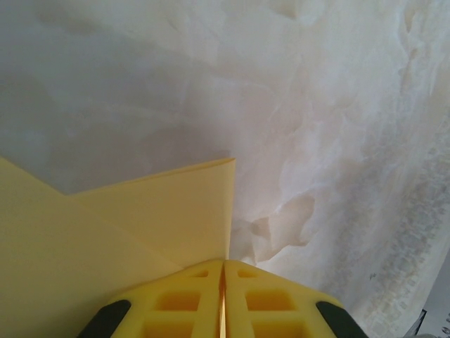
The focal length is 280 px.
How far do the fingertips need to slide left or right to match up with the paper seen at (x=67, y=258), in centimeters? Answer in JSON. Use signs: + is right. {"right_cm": -3.3}
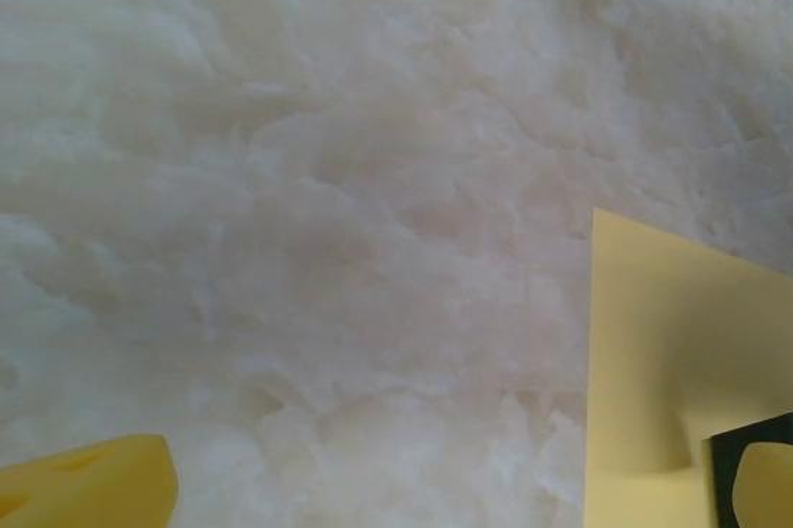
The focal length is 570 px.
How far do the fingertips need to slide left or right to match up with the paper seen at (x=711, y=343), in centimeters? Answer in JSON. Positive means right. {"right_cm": 12.1}
